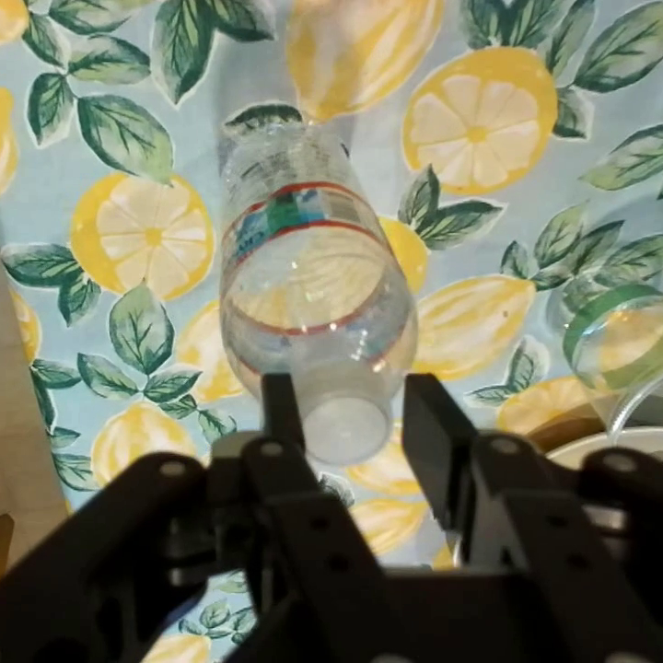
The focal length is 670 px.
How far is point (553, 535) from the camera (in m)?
0.093
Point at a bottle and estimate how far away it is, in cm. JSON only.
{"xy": [315, 296], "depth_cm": 19.7}
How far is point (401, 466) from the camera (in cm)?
48.2
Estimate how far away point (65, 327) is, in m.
0.383
